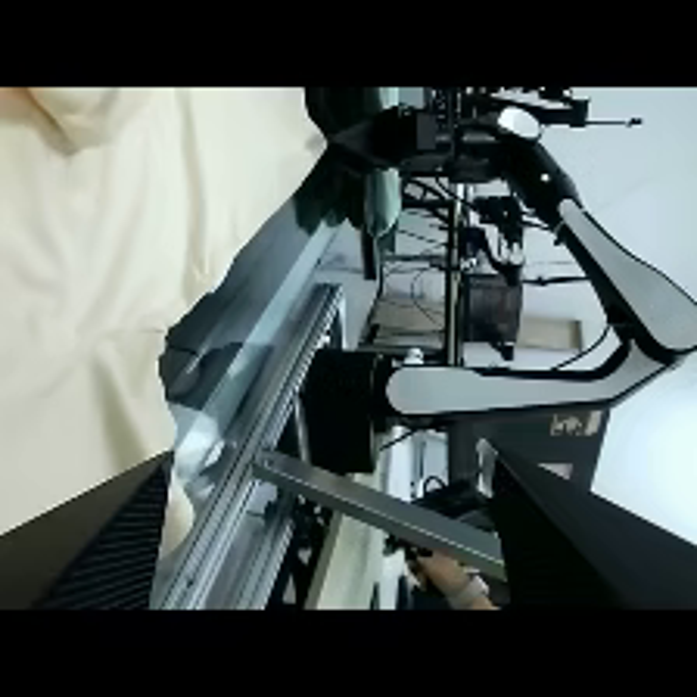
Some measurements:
**Question:** Which has more distance from the camera: the spot at [272, 231] or the spot at [381, 499]?
**Answer:** the spot at [272, 231]

**Question:** depth of the spot at [648, 340]
Report lengths in cm.
**Answer:** about 73.9 centimetres

**Question:** Quick one: the spot at [200, 555] nearer the lens than the spot at [262, 228]? Return a boolean.
**Answer:** true

